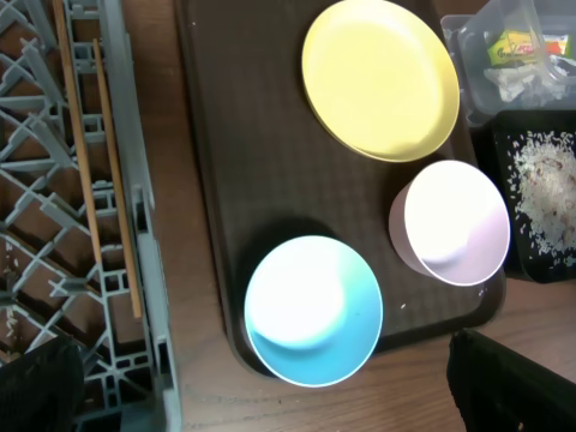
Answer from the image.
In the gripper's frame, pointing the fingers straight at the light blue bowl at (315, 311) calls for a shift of 5.2 centimeters to the right and 16.5 centimeters down.
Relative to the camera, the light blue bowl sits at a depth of 36.0 centimeters.
